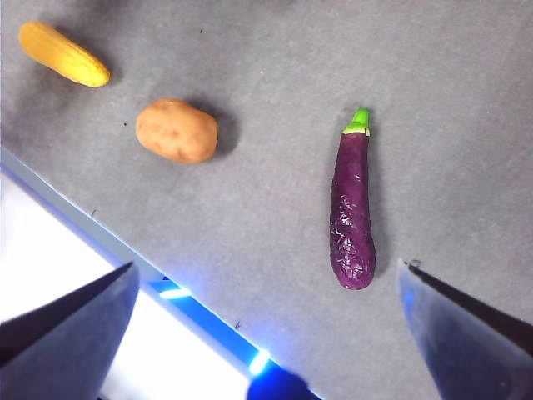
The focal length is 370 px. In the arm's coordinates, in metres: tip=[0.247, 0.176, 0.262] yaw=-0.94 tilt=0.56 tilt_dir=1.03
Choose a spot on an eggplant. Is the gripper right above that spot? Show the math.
Eggplant: pixel (353, 208)
Where the gripper would land: (329, 258)
Offset right in the picture ≈ 0.025 m
Offset up in the picture ≈ 0.046 m
Picture right, in the arm's axes = (cos(yaw), sin(yaw)) = (cos(-0.94), sin(-0.94)) = (0.590, -0.808)
Picture up, in the arm's axes = (-sin(yaw), cos(yaw)) = (0.808, 0.590)
Move = offset right * picture right + offset up * picture up = 0.025 * (0.590, -0.808) + 0.046 * (0.808, 0.590) = (0.052, 0.007) m
New position = tip + move = (0.247, 0.176) + (0.052, 0.007) = (0.299, 0.183) m
Distance to move = sqrt(0.052^2 + 0.007^2) = 0.052 m
Lined up (within 0.02 m)? 0.052 >= 0.02, so no
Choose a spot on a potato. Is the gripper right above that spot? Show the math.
Potato: pixel (176, 132)
Where the gripper would land: (329, 258)
Offset right in the picture ≈ -0.143 m
Offset up in the picture ≈ 0.122 m
Picture right, in the arm's axes = (cos(yaw), sin(yaw)) = (cos(-0.94), sin(-0.94)) = (0.590, -0.808)
Picture up, in the arm's axes = (-sin(yaw), cos(yaw)) = (0.808, 0.590)
Move = offset right * picture right + offset up * picture up = -0.143 * (0.590, -0.808) + 0.122 * (0.808, 0.590) = (0.014, 0.188) m
New position = tip + move = (0.247, 0.176) + (0.014, 0.188) = (0.261, 0.364) m
Distance to move = sqrt(0.014^2 + 0.188^2) = 0.189 m
Lined up (within 0.02 m)? 0.189 >= 0.02, so no
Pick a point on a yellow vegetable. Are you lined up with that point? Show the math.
Yellow vegetable: pixel (63, 55)
Where the gripper would land: (329, 258)
Offset right in the picture ≈ -0.297 m
Offset up in the picture ≈ 0.228 m
Picture right, in the arm's axes = (cos(yaw), sin(yaw)) = (cos(-0.94), sin(-0.94)) = (0.590, -0.808)
Picture up, in the arm's axes = (-sin(yaw), cos(yaw)) = (0.808, 0.590)
Move = offset right * picture right + offset up * picture up = -0.297 * (0.590, -0.808) + 0.228 * (0.808, 0.590) = (0.009, 0.374) m
New position = tip + move = (0.247, 0.176) + (0.009, 0.374) = (0.256, 0.550) m
Distance to move = sqrt(0.009^2 + 0.374^2) = 0.374 m
Lined up (within 0.02 m)? 0.374 >= 0.02, so no
